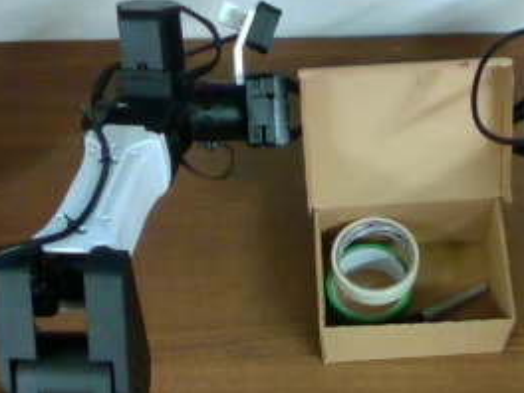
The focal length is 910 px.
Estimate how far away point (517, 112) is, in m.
0.884
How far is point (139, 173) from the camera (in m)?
0.712
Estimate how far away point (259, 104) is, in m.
0.876
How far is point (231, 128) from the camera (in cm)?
86.0
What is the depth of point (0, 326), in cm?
61.3
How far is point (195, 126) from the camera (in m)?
0.851
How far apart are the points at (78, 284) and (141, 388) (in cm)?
8.6
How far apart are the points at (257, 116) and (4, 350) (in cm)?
36.6
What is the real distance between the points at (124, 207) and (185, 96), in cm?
21.2
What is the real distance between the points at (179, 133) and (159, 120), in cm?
3.0
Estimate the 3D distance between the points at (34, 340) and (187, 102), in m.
0.319
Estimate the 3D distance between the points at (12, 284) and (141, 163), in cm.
16.1
